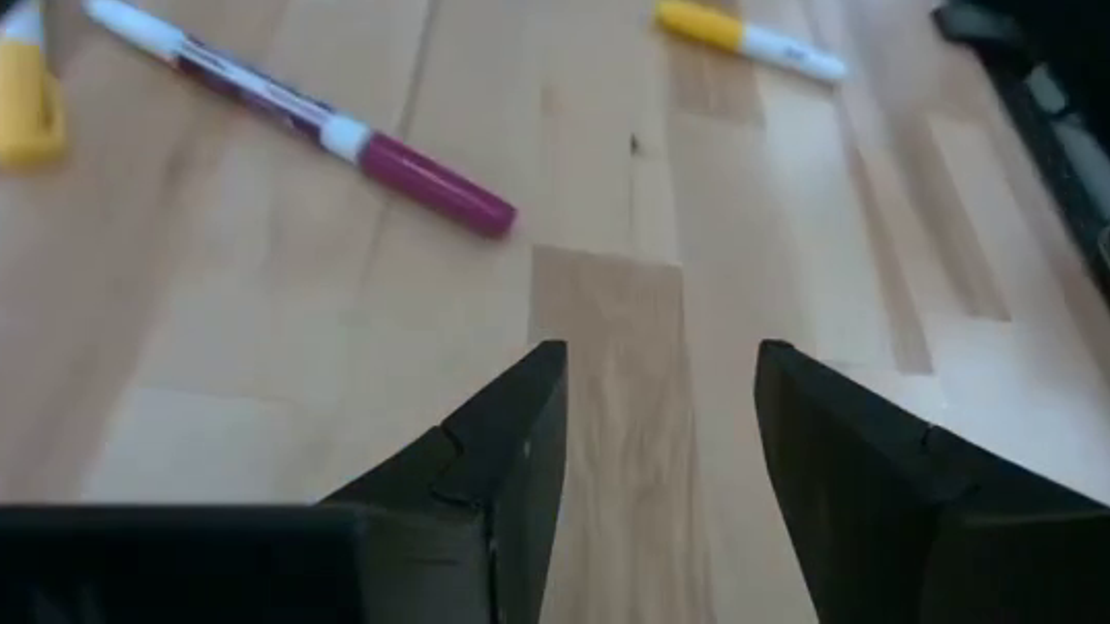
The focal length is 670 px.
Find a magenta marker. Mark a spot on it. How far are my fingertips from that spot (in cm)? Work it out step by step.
Where the fingertips would meet: at (667, 375), depth ~ 11.0 cm
Magenta marker: at (337, 131), depth ~ 18.5 cm
Ahead = object depth - fingertip depth = 18.5 - 11.0 = 7.5 cm
Right of the fingertips ~ -8.4 cm
Down from the fingertips ~ -5.4 cm
Total distance = sqrt(ahead**2 + right**2 + down**2) = sqrt(7.5**2 + (-8.4)**2 + (-5.4)**2) = 12.5 cm
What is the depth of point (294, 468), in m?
0.14
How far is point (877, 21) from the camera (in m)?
0.34
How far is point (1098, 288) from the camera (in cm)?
26.8
